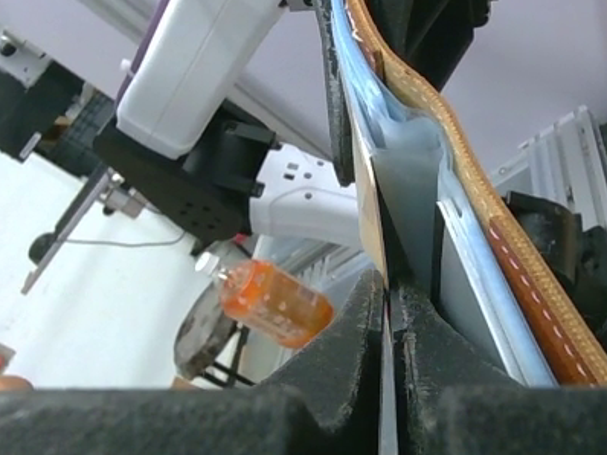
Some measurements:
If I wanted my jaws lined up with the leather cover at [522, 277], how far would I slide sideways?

2.1 centimeters right.

